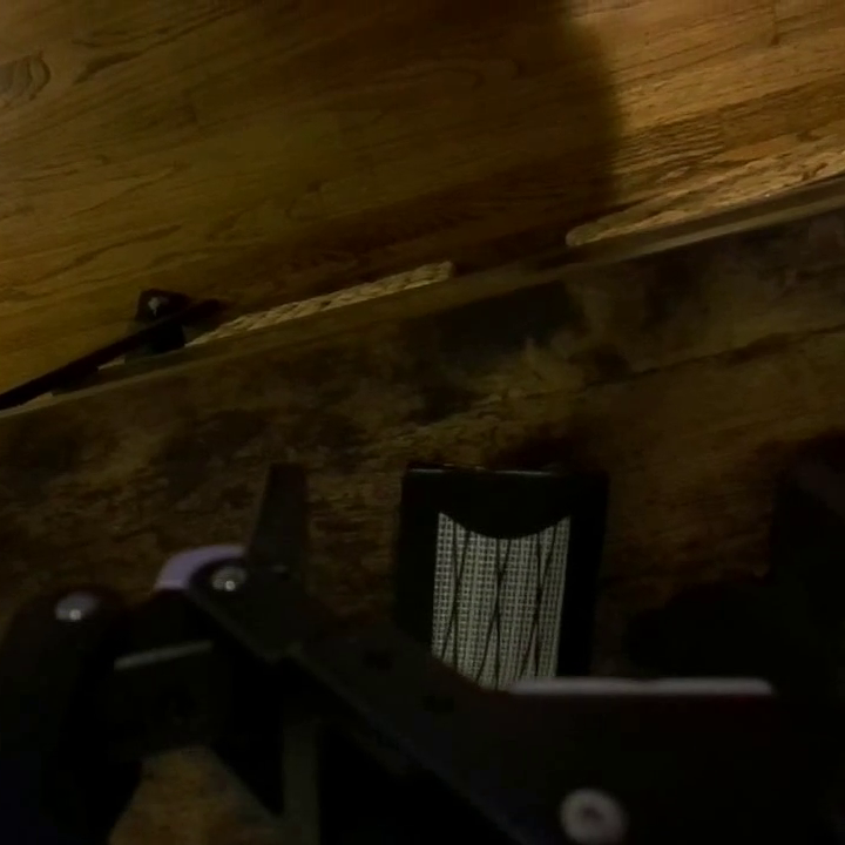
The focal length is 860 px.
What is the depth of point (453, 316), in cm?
38.2
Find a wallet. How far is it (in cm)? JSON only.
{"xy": [500, 588], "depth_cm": 38.4}
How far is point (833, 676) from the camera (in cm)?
28.9
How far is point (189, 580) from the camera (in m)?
0.115
